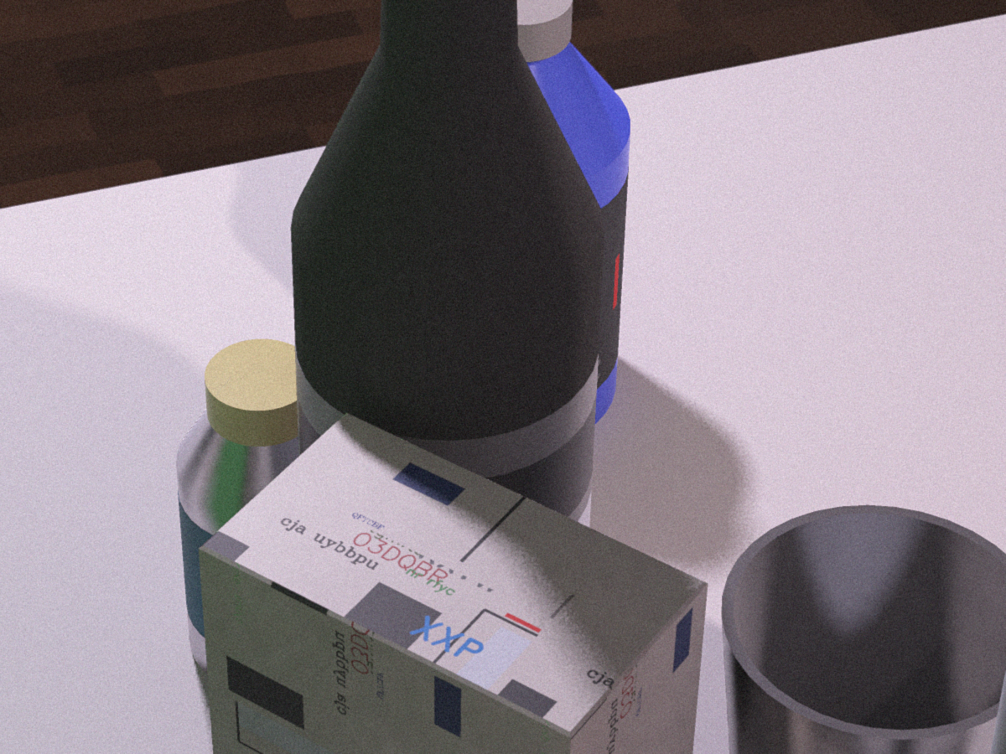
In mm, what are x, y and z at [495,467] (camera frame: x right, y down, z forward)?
(-2, 22, 707)

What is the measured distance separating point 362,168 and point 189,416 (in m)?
0.272

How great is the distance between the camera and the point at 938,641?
75.4 cm

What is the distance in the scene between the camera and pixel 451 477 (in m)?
0.677

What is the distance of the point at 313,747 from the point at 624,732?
0.257 ft

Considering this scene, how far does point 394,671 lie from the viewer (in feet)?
2.104

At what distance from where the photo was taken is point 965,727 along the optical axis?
2.244 ft

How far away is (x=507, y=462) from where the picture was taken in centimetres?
70.7

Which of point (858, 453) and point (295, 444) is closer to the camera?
point (295, 444)

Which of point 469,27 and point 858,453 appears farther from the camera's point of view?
point 858,453

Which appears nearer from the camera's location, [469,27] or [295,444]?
[469,27]

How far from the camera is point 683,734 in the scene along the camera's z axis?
67.9 centimetres

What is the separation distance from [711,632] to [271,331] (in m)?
0.194

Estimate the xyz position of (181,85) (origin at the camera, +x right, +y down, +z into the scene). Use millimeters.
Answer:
(-277, -252, 2503)

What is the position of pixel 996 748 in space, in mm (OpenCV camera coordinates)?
(102, 77, 603)

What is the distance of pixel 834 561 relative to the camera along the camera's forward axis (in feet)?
2.450

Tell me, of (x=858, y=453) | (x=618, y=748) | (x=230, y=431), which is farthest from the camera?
(x=858, y=453)

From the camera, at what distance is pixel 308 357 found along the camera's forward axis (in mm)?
708

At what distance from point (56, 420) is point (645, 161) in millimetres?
240

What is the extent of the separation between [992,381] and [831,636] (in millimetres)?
212

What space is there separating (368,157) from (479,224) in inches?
1.18

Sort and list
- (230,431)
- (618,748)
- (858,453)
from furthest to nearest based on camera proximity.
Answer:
(858,453)
(230,431)
(618,748)

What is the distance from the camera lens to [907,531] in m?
0.741
